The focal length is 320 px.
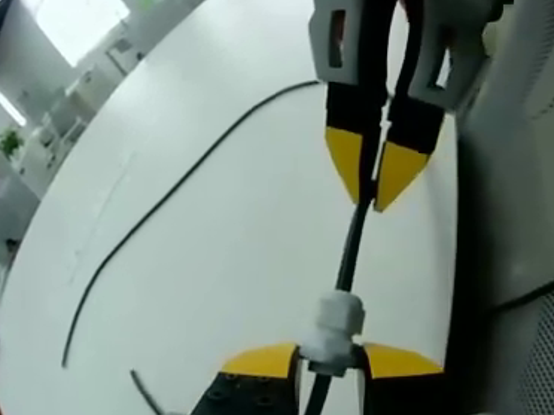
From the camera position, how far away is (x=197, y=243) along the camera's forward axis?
35.1 cm

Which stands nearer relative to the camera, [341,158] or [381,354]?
[381,354]

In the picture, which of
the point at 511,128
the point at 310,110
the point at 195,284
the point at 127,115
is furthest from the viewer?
the point at 127,115

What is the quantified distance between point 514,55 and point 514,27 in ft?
0.074

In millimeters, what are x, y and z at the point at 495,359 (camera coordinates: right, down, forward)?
(138, 103, 153)

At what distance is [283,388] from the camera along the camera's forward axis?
3.13 inches

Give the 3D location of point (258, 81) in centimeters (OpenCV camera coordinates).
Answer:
(-3.6, -21.2, 50.2)

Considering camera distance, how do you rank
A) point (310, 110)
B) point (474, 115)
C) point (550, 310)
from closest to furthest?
1. point (550, 310)
2. point (474, 115)
3. point (310, 110)

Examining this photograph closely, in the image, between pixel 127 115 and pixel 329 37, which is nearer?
pixel 329 37

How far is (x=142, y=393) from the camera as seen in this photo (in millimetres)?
276

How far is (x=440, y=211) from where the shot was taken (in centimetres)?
23.3

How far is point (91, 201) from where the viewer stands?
58.8cm

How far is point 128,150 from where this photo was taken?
0.617m

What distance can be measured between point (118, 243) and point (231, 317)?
0.876 ft

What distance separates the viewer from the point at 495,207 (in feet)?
0.666

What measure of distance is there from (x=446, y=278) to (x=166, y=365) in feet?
0.900

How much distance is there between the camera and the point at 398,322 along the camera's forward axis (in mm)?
204

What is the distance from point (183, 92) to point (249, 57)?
0.166 meters

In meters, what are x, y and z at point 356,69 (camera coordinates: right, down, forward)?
(0.033, -0.061, 0.125)

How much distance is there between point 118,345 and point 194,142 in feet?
1.050

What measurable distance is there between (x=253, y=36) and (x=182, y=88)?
7.97 inches

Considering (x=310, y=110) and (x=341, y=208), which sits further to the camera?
(x=310, y=110)

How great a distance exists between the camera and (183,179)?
438mm
